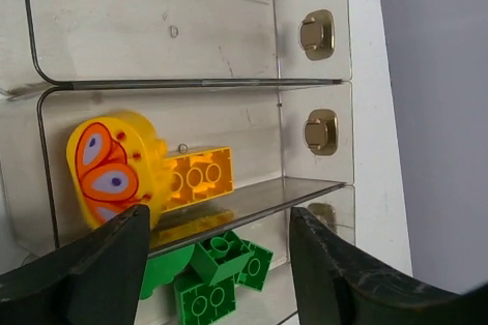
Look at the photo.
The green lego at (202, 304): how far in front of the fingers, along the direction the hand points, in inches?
about 0.7 in
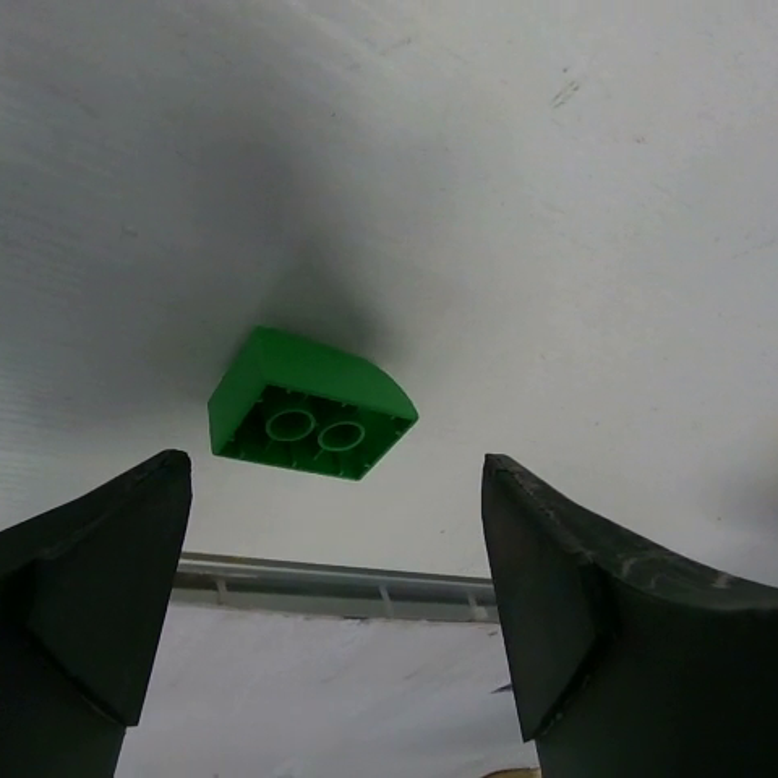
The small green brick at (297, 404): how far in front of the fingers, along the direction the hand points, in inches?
about 0.8 in
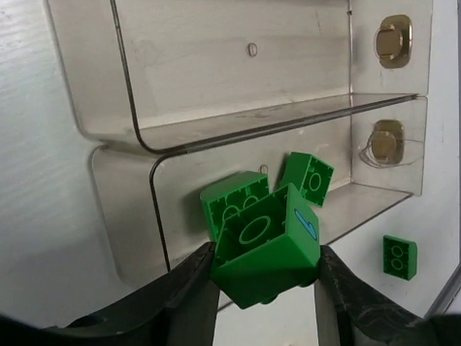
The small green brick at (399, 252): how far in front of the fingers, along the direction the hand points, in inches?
about 5.8 in
